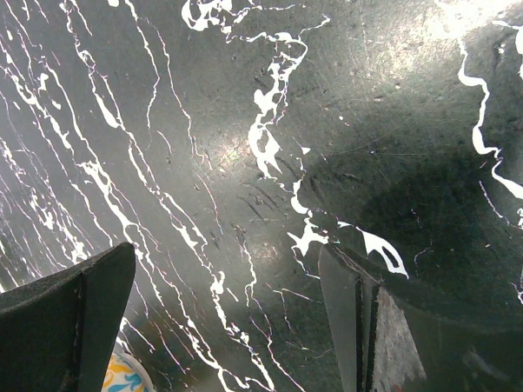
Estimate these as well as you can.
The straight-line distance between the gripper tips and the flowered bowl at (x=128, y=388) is 0.239 m.
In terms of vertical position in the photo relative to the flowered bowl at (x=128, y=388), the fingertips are further up.
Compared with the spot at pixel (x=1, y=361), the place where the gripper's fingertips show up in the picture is higher.
